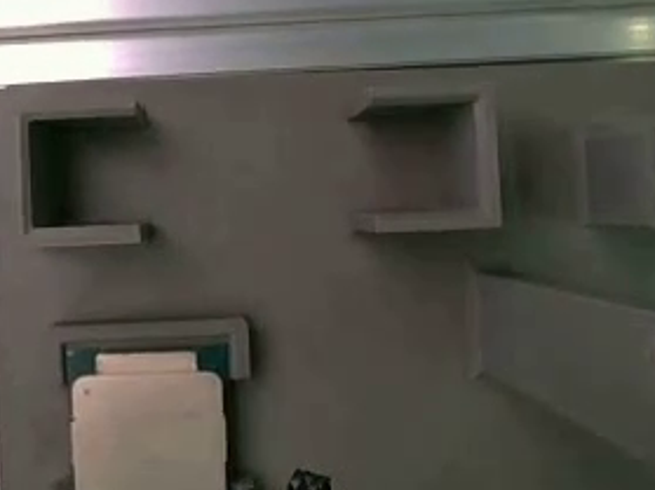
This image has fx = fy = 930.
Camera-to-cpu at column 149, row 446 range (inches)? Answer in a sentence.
The z-distance from the camera to the cpu at column 149, row 446 is 10.3in.
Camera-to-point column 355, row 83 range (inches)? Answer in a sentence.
The z-distance from the camera to point column 355, row 83 is 11.1in.
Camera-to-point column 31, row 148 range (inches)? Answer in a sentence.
The z-distance from the camera to point column 31, row 148 is 9.2in.
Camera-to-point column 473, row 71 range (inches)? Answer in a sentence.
The z-distance from the camera to point column 473, row 71 is 11.3in.
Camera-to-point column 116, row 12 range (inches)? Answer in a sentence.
The z-distance from the camera to point column 116, row 12 is 10.9in.
